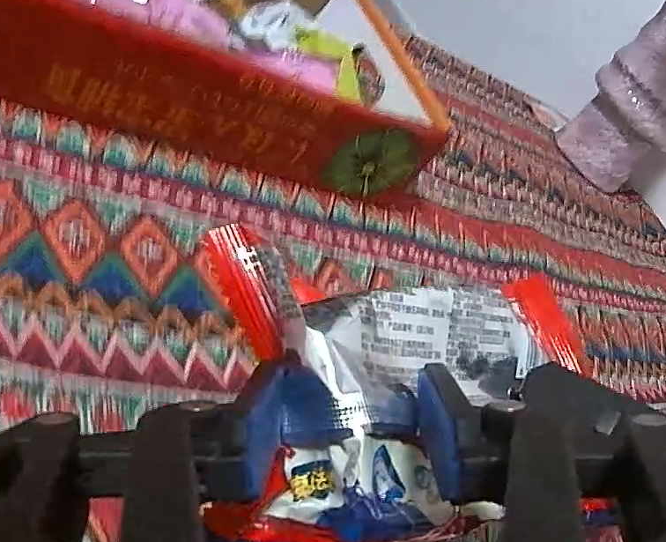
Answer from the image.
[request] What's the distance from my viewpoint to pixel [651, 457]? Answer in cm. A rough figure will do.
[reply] It's roughly 8 cm from the lens.
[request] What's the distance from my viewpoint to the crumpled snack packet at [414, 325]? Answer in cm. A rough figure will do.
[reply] It's roughly 17 cm from the lens.
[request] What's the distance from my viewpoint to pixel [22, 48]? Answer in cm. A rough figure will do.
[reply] It's roughly 27 cm from the lens.
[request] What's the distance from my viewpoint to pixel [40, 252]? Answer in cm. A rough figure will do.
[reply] It's roughly 25 cm from the lens.
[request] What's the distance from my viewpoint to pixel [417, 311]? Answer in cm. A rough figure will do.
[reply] It's roughly 17 cm from the lens.
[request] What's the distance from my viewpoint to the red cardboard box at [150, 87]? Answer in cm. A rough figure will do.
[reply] It's roughly 31 cm from the lens.
